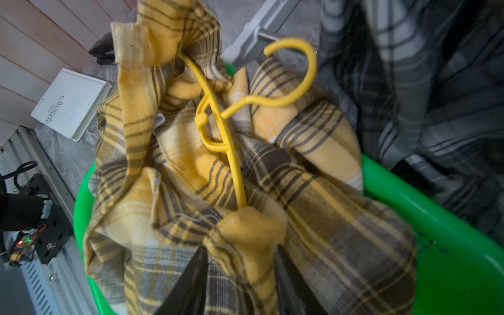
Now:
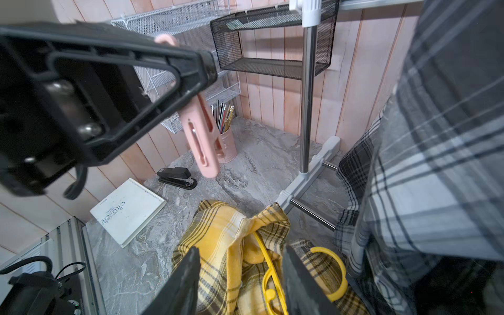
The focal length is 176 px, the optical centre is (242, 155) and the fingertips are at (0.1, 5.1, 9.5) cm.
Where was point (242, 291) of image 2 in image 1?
[165, 126]
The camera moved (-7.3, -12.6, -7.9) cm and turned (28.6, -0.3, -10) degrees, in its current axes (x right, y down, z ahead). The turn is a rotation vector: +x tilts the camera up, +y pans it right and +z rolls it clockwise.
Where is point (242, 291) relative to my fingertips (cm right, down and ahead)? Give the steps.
Match in image 1: (165, 126)
Lens distortion: small, but non-square pixels can throw off triangulation
Depth: about 24.1 cm
Right of the camera: about 0.1 cm
Down from the camera: about 17.4 cm
From the fingertips = (right, down, depth) - fingertips = (0.1, 17.4, 24.1) - (0.1, 5.1, 9.5) = (0.0, 12.3, 14.6) cm
Between the fingers? no
